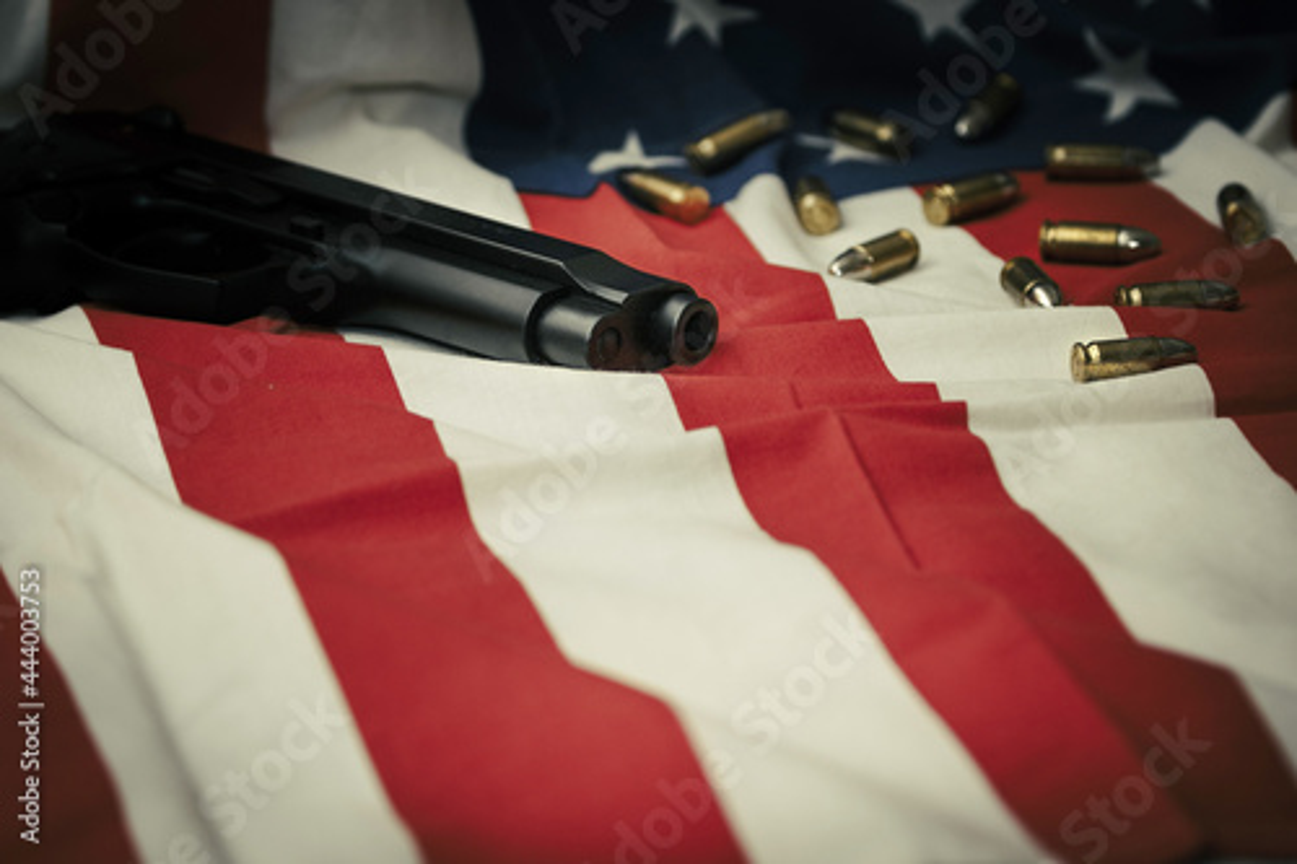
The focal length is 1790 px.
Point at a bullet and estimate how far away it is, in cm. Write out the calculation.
Pixel: (1127, 356)
Edge pixels: (1072, 364), (1197, 351)
Size in pixels = sqrt((1197 - 1072)^2 + (364 - 351)^2) = 126 px
Physical size ≈ 2.7 cm
Depth = focal length * physical size / size in pixels = 1790 * 2.7 / 126 = 38.4 cm
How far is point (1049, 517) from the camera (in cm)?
35.1
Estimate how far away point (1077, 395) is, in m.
0.373
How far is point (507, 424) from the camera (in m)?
0.372
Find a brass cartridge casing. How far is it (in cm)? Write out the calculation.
Pixel: (1178, 294)
Edge pixels: (1114, 297), (1236, 294)
Size in pixels = sqrt((1236 - 1114)^2 + (297 - 294)^2) = 122 px
Physical size ≈ 2.9 cm
Depth = focal length * physical size / size in pixels = 1790 * 2.9 / 122 = 42.5 cm
